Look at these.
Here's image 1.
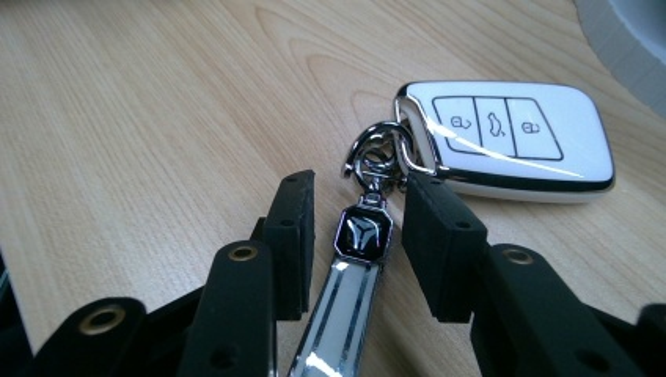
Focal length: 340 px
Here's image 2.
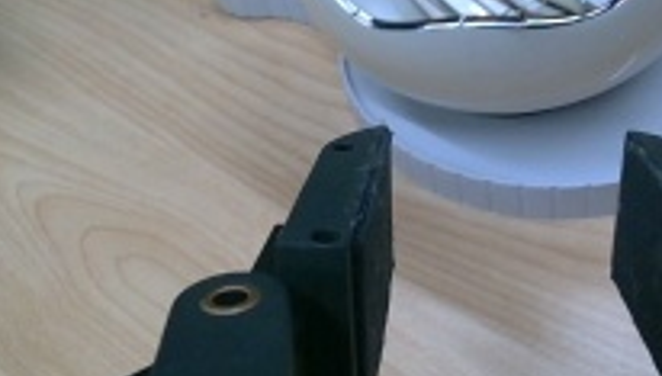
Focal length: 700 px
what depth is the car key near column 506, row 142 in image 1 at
Looking through the camera, the car key near column 506, row 142 in image 1 is about 10.4 centimetres away.
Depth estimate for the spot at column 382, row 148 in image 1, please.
The spot at column 382, row 148 in image 1 has a depth from the camera of 10.5 centimetres.
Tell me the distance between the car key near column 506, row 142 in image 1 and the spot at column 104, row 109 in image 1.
A straight line from the car key near column 506, row 142 in image 1 to the spot at column 104, row 109 in image 1 would be 15.9 centimetres long.
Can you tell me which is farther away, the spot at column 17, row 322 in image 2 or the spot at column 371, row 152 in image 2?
Checking the spot at column 17, row 322 in image 2 against the spot at column 371, row 152 in image 2, the farther from the camera turns out to be the spot at column 17, row 322 in image 2.
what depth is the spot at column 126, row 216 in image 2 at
Along the camera's viewing axis, the spot at column 126, row 216 in image 2 is 26.1 centimetres out.
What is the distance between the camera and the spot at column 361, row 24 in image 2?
The camera sees the spot at column 361, row 24 in image 2 at a depth of 18.6 centimetres.
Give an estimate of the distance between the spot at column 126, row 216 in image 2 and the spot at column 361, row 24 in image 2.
Going straight from the spot at column 126, row 216 in image 2 to the spot at column 361, row 24 in image 2 covers 12.1 centimetres.
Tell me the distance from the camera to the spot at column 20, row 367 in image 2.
Seen from the camera, the spot at column 20, row 367 in image 2 lies at a depth of 23.1 centimetres.
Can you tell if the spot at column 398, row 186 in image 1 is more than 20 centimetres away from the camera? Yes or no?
no
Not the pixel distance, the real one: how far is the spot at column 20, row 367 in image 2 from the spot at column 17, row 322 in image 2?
The real-world distance between the spot at column 20, row 367 in image 2 and the spot at column 17, row 322 in image 2 is approximately 1.8 centimetres.
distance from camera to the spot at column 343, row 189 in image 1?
Seen from the camera, the spot at column 343, row 189 in image 1 lies at a depth of 11.7 centimetres.
